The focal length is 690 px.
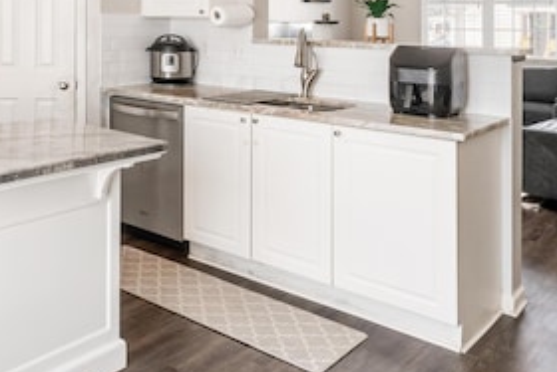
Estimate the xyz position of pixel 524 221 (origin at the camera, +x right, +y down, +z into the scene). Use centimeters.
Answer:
(168, 22, 516)

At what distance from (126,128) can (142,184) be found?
36cm

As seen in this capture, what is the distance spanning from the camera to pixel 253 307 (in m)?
3.40

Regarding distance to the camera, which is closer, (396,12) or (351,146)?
(351,146)

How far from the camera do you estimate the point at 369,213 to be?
3208mm

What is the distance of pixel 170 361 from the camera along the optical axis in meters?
2.84

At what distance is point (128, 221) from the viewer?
14.0 ft

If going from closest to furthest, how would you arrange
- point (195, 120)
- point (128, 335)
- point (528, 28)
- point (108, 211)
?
1. point (108, 211)
2. point (128, 335)
3. point (195, 120)
4. point (528, 28)

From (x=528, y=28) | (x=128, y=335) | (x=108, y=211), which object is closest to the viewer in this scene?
(x=108, y=211)

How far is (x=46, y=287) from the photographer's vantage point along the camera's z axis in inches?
92.6

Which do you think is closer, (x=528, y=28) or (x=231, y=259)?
(x=231, y=259)

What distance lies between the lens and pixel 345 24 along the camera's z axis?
32.1 ft

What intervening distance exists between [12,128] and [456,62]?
199 centimetres

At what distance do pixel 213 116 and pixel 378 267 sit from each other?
3.81ft

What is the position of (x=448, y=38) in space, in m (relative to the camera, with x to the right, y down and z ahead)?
(2.21, -1.96, 9.28)

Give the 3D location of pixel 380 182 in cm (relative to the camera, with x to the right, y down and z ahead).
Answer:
(44, -3, 314)

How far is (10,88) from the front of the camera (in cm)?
401

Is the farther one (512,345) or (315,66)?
(315,66)

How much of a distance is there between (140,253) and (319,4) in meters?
5.84

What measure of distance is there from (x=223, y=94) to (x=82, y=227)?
1.77m

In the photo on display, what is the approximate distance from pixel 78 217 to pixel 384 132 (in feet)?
4.55

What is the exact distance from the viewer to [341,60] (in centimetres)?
390

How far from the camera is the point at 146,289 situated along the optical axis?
3.52 m
